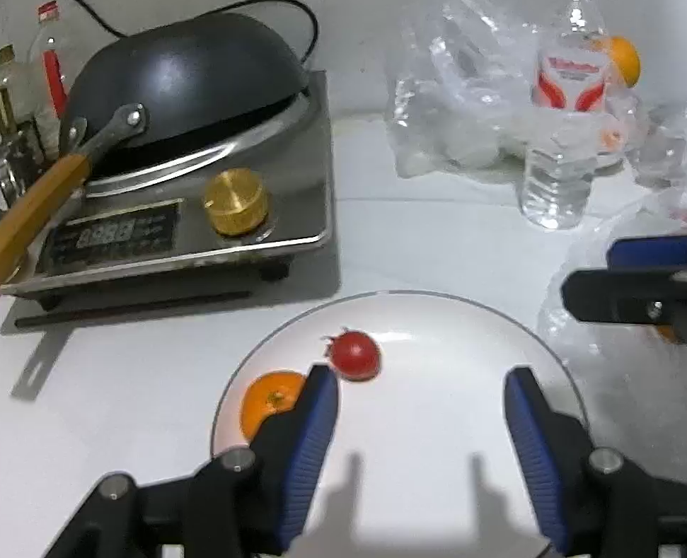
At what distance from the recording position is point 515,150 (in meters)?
0.41

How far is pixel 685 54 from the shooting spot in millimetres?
517

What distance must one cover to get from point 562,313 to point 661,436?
9.9cm

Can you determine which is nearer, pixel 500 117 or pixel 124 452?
pixel 124 452

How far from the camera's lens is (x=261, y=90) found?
0.38 meters

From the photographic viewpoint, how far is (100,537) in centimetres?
5.9

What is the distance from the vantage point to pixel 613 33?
0.52 m

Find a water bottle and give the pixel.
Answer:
(566, 110)

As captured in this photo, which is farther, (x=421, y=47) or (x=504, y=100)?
(x=421, y=47)

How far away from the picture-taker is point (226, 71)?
36.1cm

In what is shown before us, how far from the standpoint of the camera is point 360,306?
0.832 feet

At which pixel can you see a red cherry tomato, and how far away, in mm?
[355, 354], 227 mm

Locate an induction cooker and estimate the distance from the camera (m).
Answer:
[194,230], 0.268 m

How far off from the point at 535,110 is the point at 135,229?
1.014 ft

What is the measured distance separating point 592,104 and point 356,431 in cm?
28.3

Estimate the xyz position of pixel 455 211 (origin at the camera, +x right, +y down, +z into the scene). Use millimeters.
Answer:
(101, -61, 381)

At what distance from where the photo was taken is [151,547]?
0.07 m

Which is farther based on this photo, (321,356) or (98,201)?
(98,201)

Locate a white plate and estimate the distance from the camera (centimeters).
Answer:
(456,351), 23.8 centimeters

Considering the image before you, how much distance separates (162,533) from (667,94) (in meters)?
0.88

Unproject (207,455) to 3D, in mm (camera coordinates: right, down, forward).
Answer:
(-78, 96, 217)
